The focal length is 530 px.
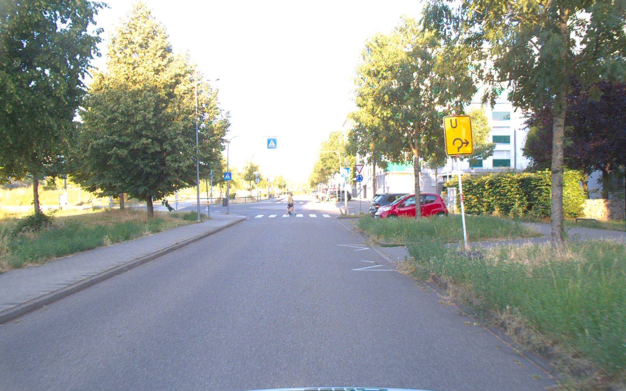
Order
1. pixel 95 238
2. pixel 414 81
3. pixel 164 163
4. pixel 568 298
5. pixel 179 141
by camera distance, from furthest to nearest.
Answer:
pixel 164 163, pixel 179 141, pixel 414 81, pixel 95 238, pixel 568 298

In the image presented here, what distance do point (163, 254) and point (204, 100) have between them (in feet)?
53.1

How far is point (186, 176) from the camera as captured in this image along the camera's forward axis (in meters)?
28.3

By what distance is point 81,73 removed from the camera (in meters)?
11.1

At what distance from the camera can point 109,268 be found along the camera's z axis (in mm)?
10557

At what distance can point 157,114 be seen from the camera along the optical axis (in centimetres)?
2672

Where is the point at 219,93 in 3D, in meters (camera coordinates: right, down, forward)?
(-5.54, -5.32, 29.58)

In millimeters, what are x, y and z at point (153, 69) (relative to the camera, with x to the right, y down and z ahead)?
(-8406, -5960, 26835)

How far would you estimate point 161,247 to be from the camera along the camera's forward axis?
14.8 metres

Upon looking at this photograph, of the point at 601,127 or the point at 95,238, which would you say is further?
the point at 601,127

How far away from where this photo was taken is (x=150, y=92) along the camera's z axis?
27.0 m

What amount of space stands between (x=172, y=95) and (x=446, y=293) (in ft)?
75.4

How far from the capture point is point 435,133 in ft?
72.3

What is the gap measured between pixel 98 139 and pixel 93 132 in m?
0.49

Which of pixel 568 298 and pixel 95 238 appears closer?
pixel 568 298

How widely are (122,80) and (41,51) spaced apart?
1669cm

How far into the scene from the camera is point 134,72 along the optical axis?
27.7 m

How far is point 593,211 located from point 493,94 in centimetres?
1279

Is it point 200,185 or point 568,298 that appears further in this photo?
point 200,185

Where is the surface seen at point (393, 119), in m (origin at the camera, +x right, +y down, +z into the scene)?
(3.01, -2.80, 21.11)

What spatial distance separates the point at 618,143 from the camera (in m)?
21.5

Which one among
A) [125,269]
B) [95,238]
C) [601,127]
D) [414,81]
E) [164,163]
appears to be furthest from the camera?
[164,163]

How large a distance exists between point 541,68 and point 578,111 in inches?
637
